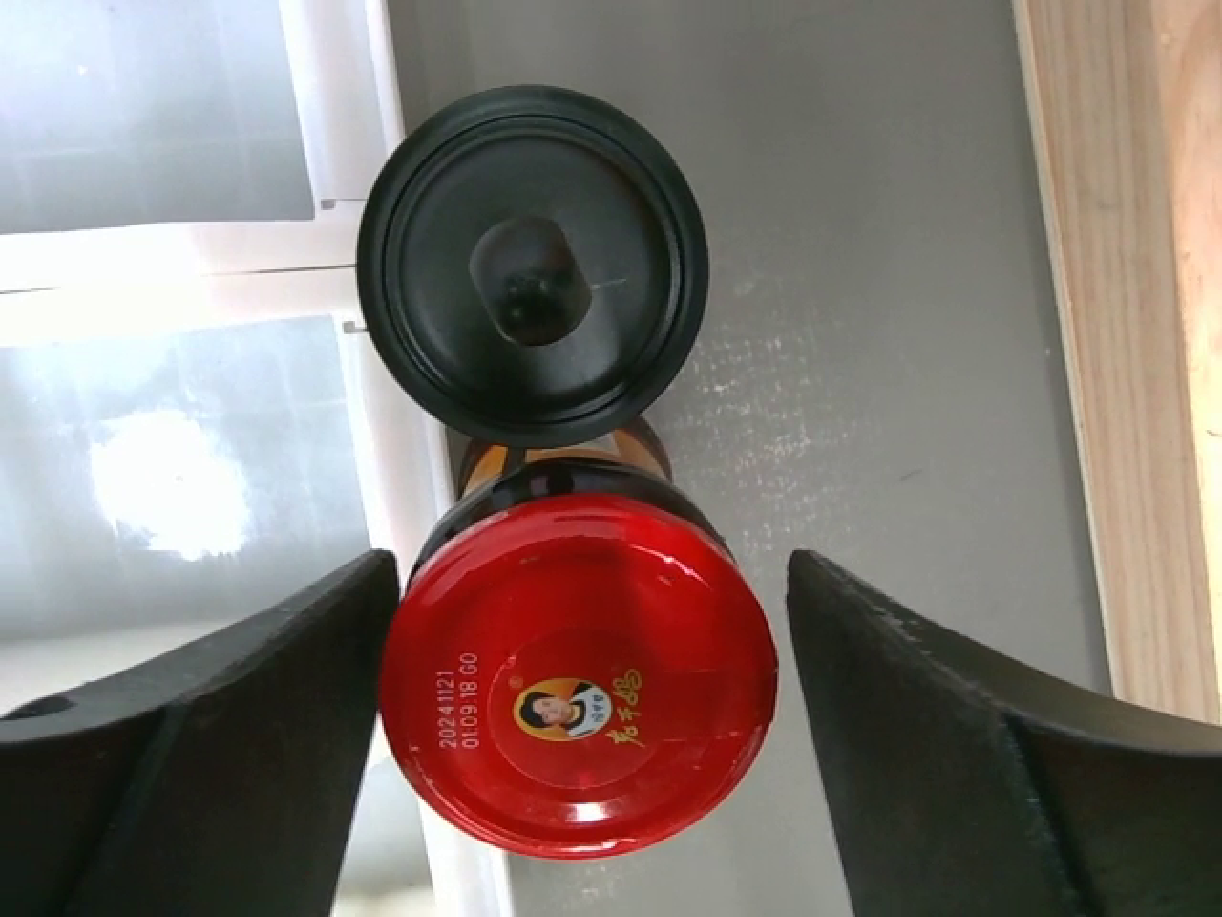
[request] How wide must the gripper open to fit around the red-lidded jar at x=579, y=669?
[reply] 6.4 centimetres.
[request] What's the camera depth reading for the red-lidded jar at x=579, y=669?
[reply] 12.0 centimetres.
